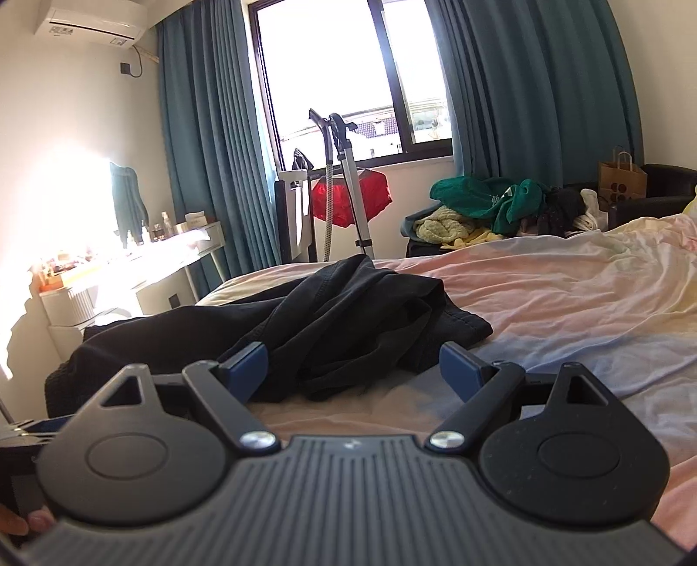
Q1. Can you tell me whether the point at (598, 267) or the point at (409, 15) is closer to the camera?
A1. The point at (598, 267)

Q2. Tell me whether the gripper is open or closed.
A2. It is open.

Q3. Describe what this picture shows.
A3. A gripper with two dark jaws faces a bed with a black garment lying on pastel bedding, in a sunlit bedroom with blue curtains, a white dressing table and a pile of clothes by the window.

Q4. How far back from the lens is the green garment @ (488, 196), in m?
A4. Around 1.52 m

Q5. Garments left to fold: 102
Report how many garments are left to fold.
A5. 102 garments

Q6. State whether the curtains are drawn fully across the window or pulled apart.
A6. The curtains are pulled apart, leaving the window uncovered.

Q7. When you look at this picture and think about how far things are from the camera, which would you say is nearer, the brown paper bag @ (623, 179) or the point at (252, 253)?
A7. The brown paper bag @ (623, 179)

